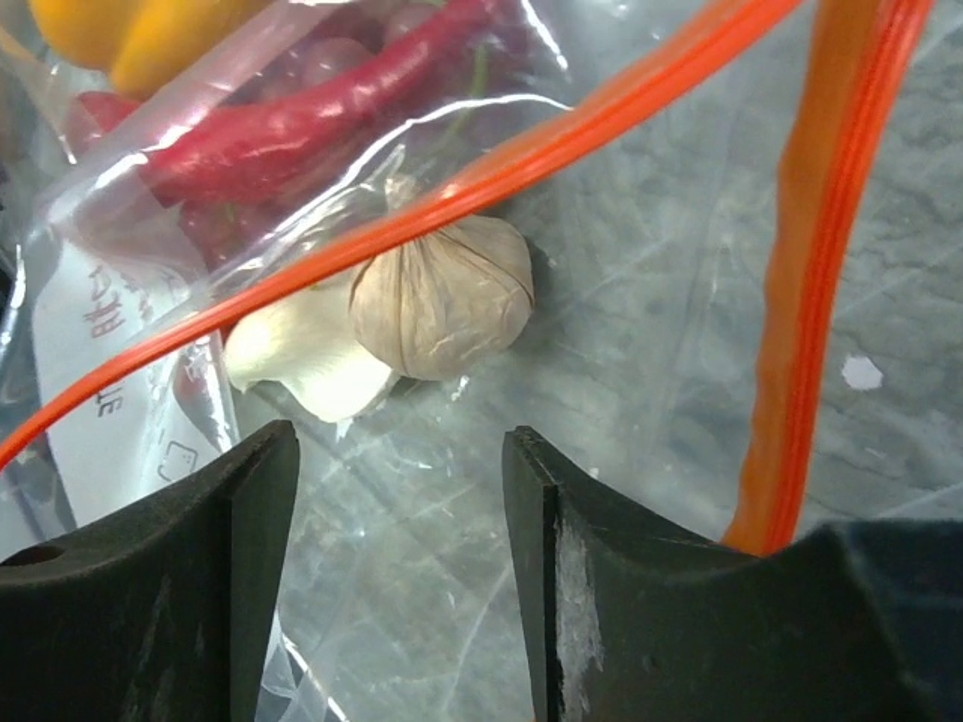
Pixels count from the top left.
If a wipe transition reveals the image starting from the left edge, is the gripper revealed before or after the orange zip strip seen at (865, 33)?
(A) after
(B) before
B
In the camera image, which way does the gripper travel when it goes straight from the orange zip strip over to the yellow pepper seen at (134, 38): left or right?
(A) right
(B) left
B
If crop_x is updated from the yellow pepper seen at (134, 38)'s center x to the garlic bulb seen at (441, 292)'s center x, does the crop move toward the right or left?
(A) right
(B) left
A
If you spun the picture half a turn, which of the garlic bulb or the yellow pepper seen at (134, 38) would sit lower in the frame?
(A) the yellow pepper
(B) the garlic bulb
A
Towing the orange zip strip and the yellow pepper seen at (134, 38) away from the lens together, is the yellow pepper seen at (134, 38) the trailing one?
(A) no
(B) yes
A
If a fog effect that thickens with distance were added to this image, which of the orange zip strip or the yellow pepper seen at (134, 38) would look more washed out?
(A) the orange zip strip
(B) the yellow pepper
B
